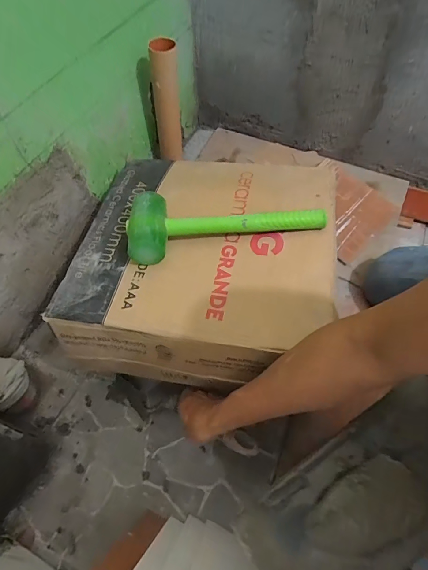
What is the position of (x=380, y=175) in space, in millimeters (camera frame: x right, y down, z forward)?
(454, -300, 932)

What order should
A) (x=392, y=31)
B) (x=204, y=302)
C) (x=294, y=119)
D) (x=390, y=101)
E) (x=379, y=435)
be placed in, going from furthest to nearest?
(x=294, y=119) > (x=390, y=101) > (x=392, y=31) > (x=204, y=302) > (x=379, y=435)

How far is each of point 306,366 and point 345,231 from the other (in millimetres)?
567

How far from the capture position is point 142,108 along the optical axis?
0.806 meters

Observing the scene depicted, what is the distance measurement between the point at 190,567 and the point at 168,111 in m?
0.851

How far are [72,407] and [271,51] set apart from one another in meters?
0.920

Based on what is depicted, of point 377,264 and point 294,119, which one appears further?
point 294,119

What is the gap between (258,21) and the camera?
0.788 metres

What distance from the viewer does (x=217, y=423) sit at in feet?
1.577

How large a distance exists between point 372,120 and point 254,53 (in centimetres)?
33.9

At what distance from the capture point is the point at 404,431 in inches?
15.97

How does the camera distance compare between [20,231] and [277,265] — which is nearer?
[277,265]

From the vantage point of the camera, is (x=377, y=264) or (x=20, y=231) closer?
(x=20, y=231)

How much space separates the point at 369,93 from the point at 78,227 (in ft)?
2.402

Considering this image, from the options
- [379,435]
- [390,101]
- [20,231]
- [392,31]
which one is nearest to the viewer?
[379,435]

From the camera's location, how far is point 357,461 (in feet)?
1.292

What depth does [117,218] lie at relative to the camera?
592 millimetres

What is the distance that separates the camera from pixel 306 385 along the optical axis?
385 millimetres

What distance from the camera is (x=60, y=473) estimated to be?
0.600 metres

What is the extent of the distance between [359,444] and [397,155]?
0.775m

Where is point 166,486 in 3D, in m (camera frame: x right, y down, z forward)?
(-0.085, 0.358, 0.606)

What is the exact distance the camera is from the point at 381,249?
84.8 centimetres

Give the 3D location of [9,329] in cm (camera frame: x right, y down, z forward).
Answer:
(-40.5, 8.9, 67.4)
